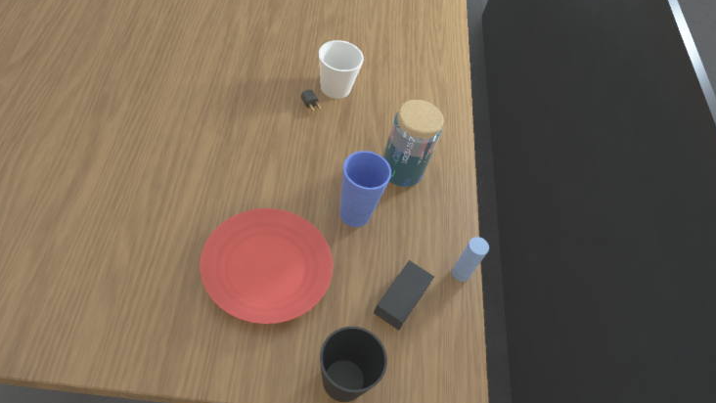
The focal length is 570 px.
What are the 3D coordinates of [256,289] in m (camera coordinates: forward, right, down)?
(0.790, -0.140, 0.121)

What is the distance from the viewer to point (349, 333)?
702 millimetres

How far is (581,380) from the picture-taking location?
1164 mm

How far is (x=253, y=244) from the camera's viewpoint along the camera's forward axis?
83.0 centimetres

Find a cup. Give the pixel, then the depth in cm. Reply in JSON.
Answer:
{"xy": [351, 363], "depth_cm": 75.1}

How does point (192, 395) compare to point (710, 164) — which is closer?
point (192, 395)

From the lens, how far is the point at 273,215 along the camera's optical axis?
849 mm

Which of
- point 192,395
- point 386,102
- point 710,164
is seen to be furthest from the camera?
point 386,102

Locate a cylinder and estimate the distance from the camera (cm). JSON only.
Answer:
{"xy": [469, 258], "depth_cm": 80.5}

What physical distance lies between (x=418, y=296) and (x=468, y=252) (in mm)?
94

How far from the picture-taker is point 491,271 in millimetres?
1717

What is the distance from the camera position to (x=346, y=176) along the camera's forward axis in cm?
79.0

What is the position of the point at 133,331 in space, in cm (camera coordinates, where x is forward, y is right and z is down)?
(73.3, -28.8, 16.6)

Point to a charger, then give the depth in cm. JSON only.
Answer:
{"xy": [310, 99], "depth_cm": 99.0}

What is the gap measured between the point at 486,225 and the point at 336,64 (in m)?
0.95

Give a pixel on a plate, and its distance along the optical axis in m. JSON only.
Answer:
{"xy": [266, 265], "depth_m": 0.813}

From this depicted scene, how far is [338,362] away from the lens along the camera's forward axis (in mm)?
749

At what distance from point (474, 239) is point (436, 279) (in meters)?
0.09

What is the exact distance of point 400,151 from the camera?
872mm

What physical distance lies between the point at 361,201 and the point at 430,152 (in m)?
0.15
